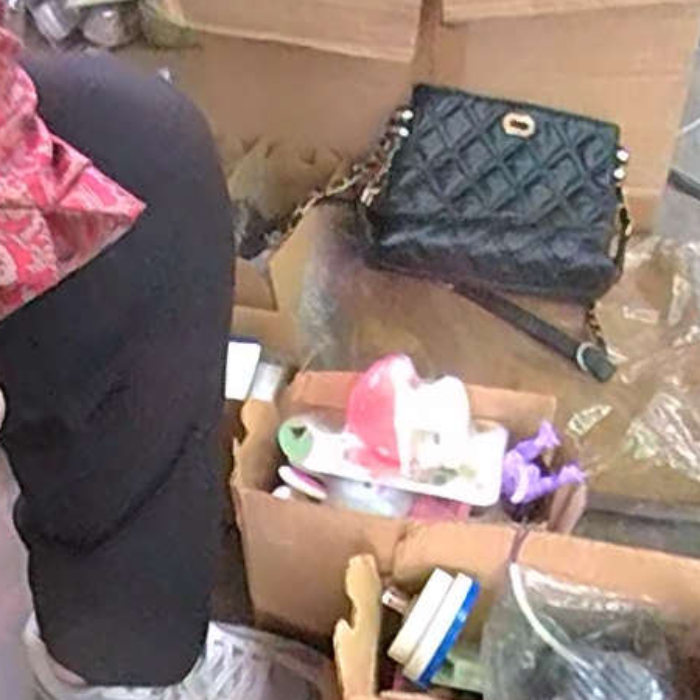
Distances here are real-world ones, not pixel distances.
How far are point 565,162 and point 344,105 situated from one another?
0.682ft

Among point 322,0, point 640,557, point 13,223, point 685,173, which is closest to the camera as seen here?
point 13,223

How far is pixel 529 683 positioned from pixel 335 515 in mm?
151

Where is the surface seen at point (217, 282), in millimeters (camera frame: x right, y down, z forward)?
(-68, -34, 439)

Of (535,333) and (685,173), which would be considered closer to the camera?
(535,333)

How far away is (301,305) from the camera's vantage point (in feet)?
2.52

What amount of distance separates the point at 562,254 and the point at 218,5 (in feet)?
1.19

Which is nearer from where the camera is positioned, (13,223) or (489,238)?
(13,223)

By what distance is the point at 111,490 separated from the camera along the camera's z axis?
1.542 ft

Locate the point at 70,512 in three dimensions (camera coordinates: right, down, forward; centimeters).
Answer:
(-15.6, 9.1, 47.6)

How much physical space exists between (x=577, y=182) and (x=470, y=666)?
0.44m

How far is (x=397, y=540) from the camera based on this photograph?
0.53m

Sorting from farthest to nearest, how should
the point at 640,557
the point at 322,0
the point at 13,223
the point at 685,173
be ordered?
the point at 685,173 > the point at 322,0 > the point at 640,557 > the point at 13,223

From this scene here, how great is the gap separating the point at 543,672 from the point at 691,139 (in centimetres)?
85.1

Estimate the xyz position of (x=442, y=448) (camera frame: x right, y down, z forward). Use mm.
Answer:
(61, 65, 569)

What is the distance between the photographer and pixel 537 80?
85.5 cm

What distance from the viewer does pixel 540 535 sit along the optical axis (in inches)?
20.21

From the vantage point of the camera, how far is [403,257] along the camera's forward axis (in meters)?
0.73

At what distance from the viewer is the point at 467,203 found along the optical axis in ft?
2.50

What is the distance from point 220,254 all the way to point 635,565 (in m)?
0.30

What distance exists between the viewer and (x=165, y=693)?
0.54m

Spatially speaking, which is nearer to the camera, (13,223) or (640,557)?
(13,223)

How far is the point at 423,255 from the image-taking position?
725 mm
